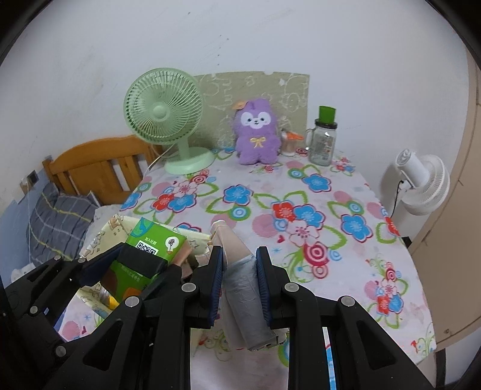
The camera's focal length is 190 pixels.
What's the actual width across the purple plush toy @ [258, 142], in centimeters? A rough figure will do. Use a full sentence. The purple plush toy @ [258, 142] is approximately 13 centimeters in width.
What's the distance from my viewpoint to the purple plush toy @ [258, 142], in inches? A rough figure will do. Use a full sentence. In this image, the depth of the purple plush toy @ [258, 142] is roughly 21 inches.
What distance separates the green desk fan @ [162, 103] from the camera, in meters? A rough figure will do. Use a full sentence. The depth of the green desk fan @ [162, 103] is 0.37 meters.
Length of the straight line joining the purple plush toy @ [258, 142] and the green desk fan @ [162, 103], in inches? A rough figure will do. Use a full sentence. A string stretched from the purple plush toy @ [258, 142] to the green desk fan @ [162, 103] would measure 12 inches.
